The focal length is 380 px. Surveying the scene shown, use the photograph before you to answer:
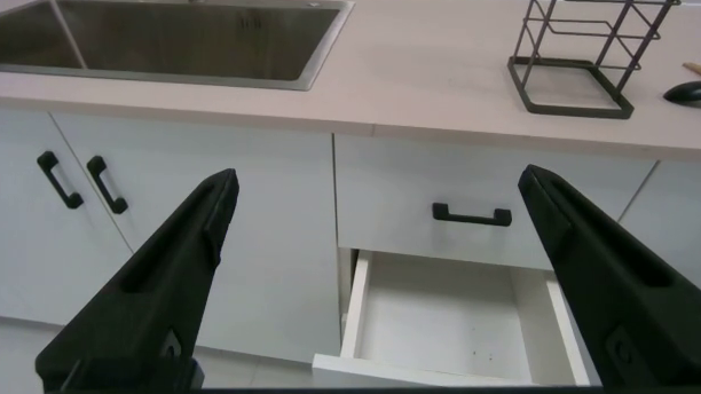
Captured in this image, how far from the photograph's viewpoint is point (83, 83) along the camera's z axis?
0.503 m

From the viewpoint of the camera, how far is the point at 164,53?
2.900ft

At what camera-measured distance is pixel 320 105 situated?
45.2 centimetres

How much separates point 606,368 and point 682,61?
72.7cm

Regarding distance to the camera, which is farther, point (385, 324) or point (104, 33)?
point (104, 33)

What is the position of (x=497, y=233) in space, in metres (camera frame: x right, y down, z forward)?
(0.207, 0.051, 0.524)

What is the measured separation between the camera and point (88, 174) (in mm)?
565

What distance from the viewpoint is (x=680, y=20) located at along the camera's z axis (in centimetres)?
76.9

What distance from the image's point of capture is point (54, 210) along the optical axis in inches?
24.78

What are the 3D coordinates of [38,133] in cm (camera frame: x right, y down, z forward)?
(-43.4, -8.8, 52.3)

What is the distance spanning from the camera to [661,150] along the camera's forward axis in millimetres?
395

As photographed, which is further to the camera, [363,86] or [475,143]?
[363,86]

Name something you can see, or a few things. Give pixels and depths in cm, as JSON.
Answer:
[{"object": "open drawer", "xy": [448, 324], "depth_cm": 67.7}]

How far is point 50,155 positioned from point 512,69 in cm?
67.0

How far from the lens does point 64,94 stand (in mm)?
476

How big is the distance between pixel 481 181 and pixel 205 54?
0.711 metres

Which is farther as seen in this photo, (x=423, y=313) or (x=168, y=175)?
(x=423, y=313)

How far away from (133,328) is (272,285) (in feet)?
2.068
